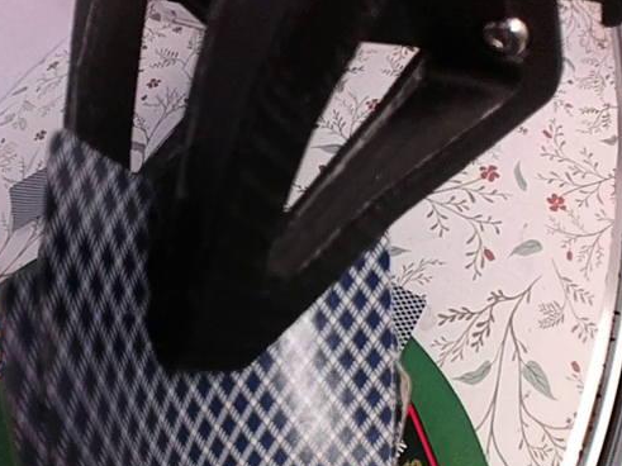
Q1. From where this photo was taken, how far away is the cards @ 241,464?
Options: 4.8 centimetres | 18.0 centimetres | 11.6 centimetres | 7.4 centimetres
A1. 4.8 centimetres

Q2. How far is the surface at 17,51 from me, looking through this camera?
Options: 75.5 centimetres | 45.1 centimetres
A2. 45.1 centimetres

Q3. how far the cards @ 241,464 from the surface at 17,51
Options: 135.7 centimetres | 62.0 centimetres | 28.4 centimetres
A3. 62.0 centimetres

Q4. does the surface at 50,32 sit further than 30 centimetres away from the lens
Options: Yes | No
A4. Yes

Q5. closer to camera: the surface at 55,109 or the surface at 601,341?
Options: the surface at 55,109 | the surface at 601,341
A5. the surface at 601,341

Q6. depth from camera for the surface at 152,39
Options: 185.7 centimetres | 118.1 centimetres | 47.8 centimetres | 75.1 centimetres
A6. 47.8 centimetres

Q7. From this vantage point, how far off is the surface at 412,122?
Options: 11.9 centimetres | 21.8 centimetres | 6.5 centimetres
A7. 6.5 centimetres

Q8. At what distance from the camera does the surface at 585,303 appear?
Options: 27.5 centimetres | 12.7 centimetres
A8. 27.5 centimetres

